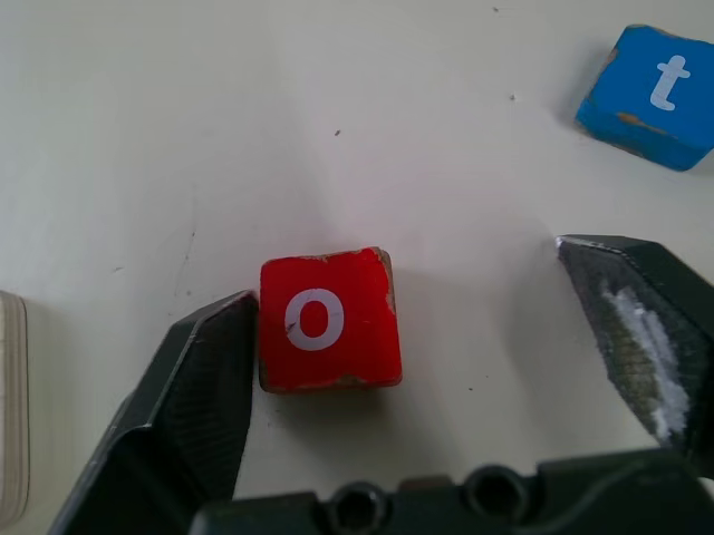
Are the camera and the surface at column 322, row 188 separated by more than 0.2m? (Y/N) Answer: N
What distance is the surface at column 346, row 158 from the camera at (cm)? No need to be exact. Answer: Looking through the camera, the surface at column 346, row 158 is about 12cm away.
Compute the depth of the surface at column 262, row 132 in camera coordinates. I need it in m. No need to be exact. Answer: Measured from the camera, the surface at column 262, row 132 is 0.13m away.
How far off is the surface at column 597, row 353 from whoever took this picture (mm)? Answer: In this image, the depth of the surface at column 597, row 353 is roughly 98mm.
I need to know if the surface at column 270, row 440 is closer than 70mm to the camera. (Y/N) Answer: N
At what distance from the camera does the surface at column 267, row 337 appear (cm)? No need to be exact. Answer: In this image, the depth of the surface at column 267, row 337 is roughly 9cm.
